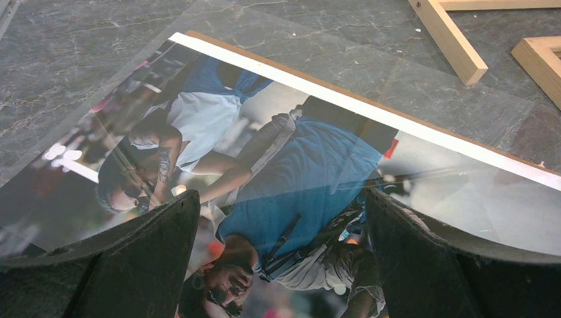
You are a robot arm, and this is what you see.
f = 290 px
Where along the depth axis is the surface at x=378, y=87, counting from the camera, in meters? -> approximately 0.294 meters
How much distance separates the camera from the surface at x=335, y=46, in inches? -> approximately 12.7 inches
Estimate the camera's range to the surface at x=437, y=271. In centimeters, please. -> approximately 7.8 centimeters
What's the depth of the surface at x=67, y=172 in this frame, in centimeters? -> approximately 21.7 centimeters
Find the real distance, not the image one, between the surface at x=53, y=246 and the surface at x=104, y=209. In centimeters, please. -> approximately 3.6 centimeters
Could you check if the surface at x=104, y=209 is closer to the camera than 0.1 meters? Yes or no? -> no
